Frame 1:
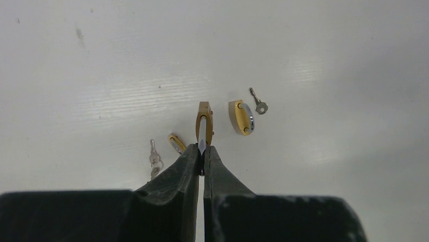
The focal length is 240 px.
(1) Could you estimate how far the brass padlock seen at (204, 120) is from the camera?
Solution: around 17.0 centimeters
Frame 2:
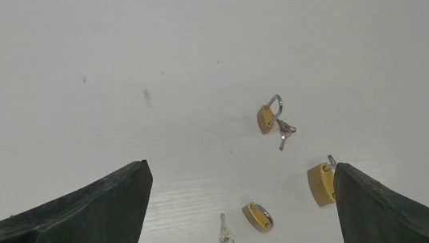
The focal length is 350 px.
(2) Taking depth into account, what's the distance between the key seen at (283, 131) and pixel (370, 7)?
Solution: around 27.5 centimeters
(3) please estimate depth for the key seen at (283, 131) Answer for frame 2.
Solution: around 44.6 centimeters
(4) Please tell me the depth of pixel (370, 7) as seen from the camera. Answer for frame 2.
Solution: around 54.4 centimeters
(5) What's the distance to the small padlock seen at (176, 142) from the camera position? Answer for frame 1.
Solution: around 32.6 centimeters
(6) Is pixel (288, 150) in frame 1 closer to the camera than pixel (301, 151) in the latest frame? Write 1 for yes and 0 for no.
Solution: 1
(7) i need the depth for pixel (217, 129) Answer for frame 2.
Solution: around 43.6 centimeters
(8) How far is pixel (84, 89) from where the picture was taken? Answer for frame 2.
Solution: around 43.1 centimeters
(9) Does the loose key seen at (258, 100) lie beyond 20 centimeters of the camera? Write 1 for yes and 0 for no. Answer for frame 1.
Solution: 1
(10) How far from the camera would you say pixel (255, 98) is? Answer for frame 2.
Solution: around 45.9 centimeters
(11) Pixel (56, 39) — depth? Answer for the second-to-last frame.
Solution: around 30.5 centimeters
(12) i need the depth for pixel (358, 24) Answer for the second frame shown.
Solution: around 52.8 centimeters
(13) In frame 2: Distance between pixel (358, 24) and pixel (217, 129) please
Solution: around 29.1 centimeters
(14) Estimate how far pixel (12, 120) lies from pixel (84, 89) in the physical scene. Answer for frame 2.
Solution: around 8.1 centimeters
